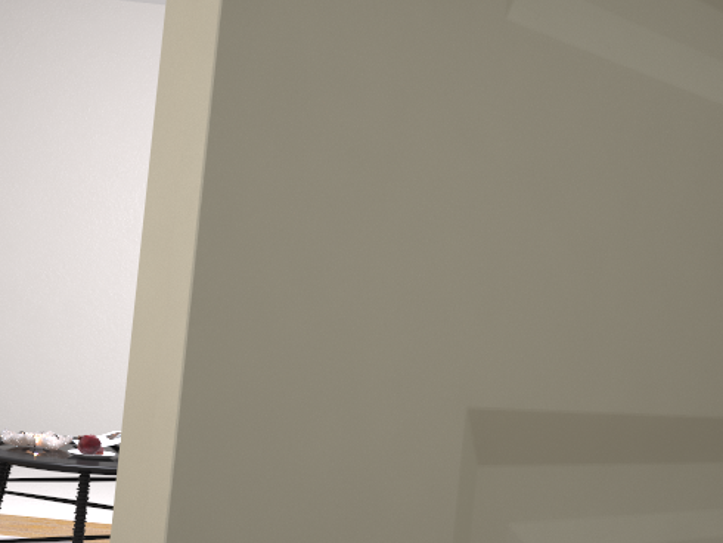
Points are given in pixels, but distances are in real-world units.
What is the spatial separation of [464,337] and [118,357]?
9.45 m

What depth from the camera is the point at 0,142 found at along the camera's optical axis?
32.0 ft

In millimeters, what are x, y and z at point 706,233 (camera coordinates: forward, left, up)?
(506, -135, 15)

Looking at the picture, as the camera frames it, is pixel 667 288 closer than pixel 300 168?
No

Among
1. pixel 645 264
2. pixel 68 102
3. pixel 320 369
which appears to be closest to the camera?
pixel 320 369

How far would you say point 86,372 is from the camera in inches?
380

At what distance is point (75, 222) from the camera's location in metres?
9.71

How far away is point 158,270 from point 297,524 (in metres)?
0.08

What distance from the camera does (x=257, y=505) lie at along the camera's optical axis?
351mm

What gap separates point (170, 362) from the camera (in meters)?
0.34

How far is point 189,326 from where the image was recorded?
0.33 metres

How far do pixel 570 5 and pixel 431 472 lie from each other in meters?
0.17

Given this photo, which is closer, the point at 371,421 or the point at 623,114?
the point at 371,421

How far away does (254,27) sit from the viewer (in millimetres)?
344

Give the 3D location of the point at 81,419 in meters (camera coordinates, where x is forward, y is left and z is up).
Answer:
(9.64, 2.03, -1.08)

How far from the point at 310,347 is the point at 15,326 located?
9662 millimetres

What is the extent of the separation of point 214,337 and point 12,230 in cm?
971

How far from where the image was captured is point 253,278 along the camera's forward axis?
35 cm

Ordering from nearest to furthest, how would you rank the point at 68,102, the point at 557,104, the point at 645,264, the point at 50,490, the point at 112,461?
1. the point at 557,104
2. the point at 645,264
3. the point at 112,461
4. the point at 50,490
5. the point at 68,102

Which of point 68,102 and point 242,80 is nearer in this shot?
point 242,80

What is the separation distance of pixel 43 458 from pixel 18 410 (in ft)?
17.6

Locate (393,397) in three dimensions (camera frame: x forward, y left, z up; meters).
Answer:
(0.39, -0.01, -0.04)

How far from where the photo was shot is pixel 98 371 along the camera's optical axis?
31.7 ft
